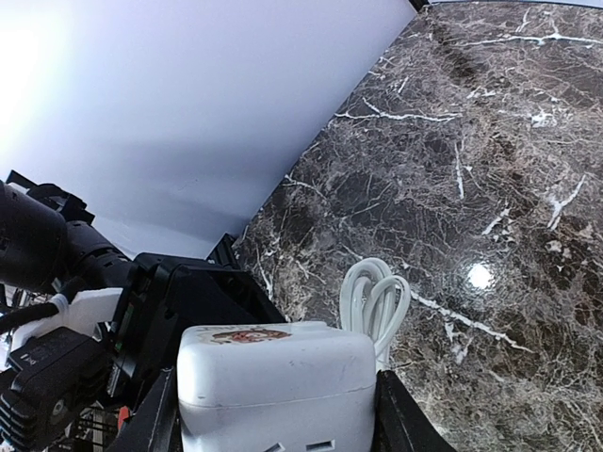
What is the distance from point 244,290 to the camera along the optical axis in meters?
0.177

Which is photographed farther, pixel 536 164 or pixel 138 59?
pixel 138 59

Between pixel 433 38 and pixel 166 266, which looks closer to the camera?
pixel 166 266

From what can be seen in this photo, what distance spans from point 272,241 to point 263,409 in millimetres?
506

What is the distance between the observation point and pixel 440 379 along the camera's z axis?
26.1cm

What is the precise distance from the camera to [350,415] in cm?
7.7

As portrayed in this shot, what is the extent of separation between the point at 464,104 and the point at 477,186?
0.142m

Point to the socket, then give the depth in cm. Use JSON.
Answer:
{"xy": [272, 372], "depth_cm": 7.4}

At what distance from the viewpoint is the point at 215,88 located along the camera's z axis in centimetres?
55.9

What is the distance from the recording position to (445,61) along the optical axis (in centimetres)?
44.4

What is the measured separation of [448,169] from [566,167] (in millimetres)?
148

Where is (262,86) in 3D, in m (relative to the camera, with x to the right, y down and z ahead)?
(-0.060, -0.275, 0.588)

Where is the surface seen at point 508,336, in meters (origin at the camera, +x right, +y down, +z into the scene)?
(0.191, 0.098, 0.232)

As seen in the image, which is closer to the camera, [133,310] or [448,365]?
[133,310]

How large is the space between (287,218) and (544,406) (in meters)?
0.476

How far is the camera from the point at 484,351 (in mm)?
242

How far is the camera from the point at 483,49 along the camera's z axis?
388 mm

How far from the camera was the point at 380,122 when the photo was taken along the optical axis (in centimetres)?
50.2
